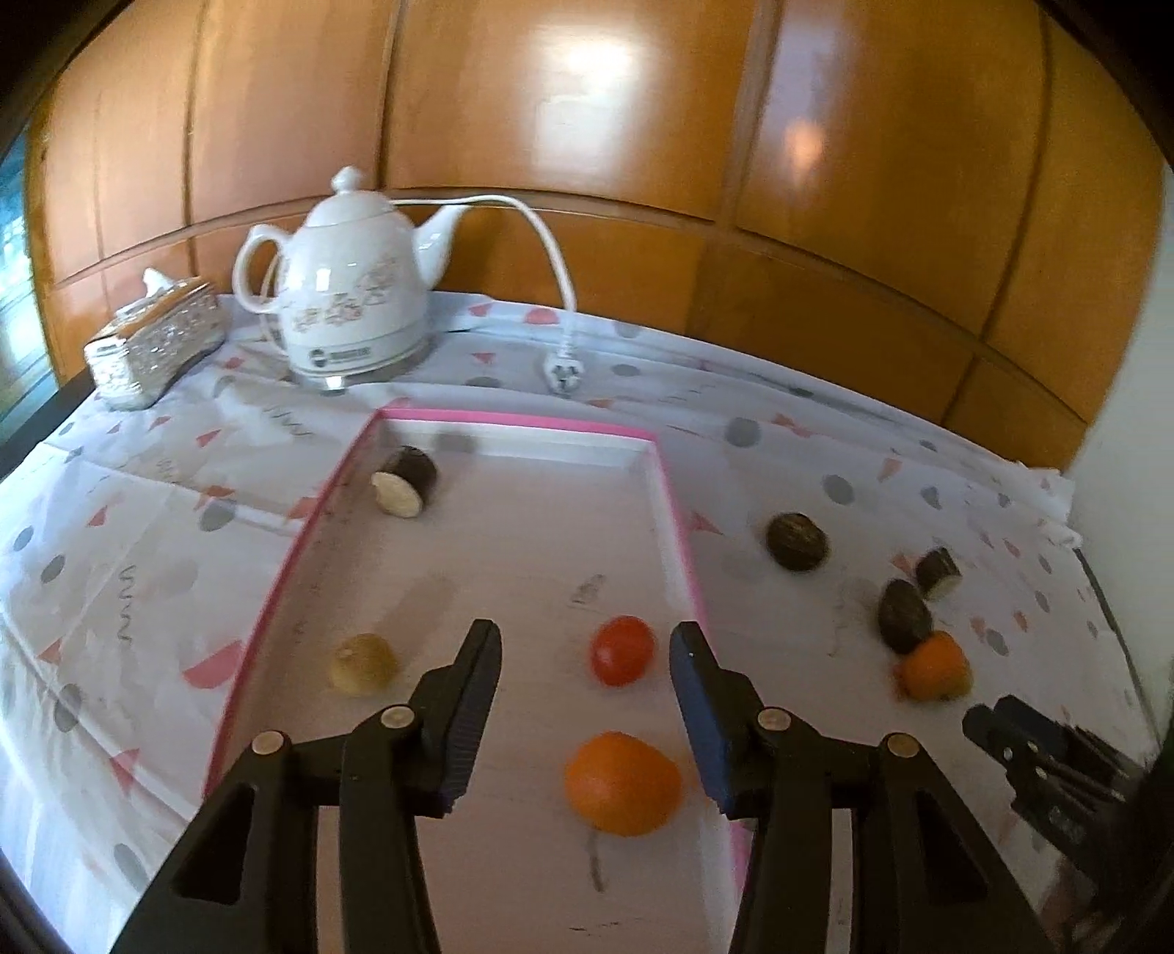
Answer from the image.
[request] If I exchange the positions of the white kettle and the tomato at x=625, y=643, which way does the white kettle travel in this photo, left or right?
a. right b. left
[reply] a
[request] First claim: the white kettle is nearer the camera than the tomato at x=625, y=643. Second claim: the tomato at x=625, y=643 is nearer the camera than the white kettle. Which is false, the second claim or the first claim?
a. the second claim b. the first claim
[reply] b
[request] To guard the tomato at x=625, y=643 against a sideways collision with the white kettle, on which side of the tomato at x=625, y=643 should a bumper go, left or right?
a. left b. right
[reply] a
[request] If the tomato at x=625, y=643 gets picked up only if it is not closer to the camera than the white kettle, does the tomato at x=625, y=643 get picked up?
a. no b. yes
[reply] a
